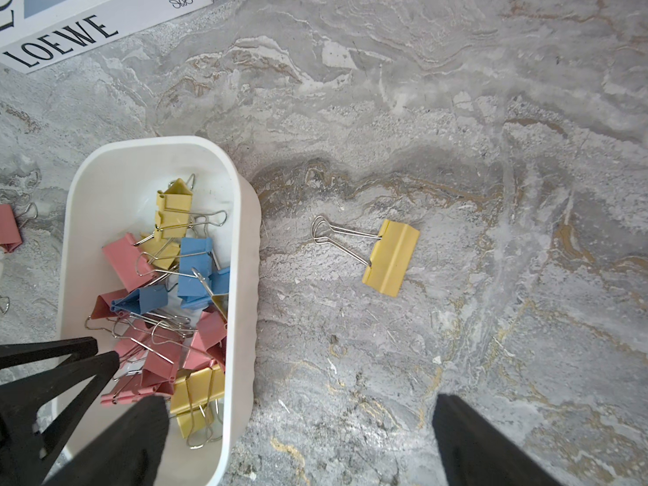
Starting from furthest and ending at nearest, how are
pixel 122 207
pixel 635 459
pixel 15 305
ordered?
pixel 15 305 → pixel 122 207 → pixel 635 459

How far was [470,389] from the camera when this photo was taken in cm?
22.8

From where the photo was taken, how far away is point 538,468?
0.068 meters

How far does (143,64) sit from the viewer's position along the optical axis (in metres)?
0.305

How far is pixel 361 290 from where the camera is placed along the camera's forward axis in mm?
247

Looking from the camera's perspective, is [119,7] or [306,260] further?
[119,7]

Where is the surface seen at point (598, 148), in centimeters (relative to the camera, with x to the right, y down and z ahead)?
(19.0, -6.2, 22.1)

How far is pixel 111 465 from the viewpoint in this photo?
6.4cm

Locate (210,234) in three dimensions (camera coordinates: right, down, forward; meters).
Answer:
(-0.110, -0.008, 0.275)

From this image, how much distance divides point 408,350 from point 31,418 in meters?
0.244

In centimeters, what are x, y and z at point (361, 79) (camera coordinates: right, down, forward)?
(3.1, -13.1, 25.6)

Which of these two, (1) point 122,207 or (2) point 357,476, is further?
(1) point 122,207

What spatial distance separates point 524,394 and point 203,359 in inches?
9.79

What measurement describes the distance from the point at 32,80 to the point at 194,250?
32.8 cm

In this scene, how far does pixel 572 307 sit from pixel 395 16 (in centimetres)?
25.0

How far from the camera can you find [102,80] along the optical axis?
31.6cm

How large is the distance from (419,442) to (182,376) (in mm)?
198

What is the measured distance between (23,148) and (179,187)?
277mm

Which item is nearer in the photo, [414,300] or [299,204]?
[414,300]

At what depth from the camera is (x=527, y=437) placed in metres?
0.219

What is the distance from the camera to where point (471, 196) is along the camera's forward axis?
0.235m

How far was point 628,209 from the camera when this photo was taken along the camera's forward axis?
216 millimetres

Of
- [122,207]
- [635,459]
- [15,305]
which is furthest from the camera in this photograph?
[15,305]
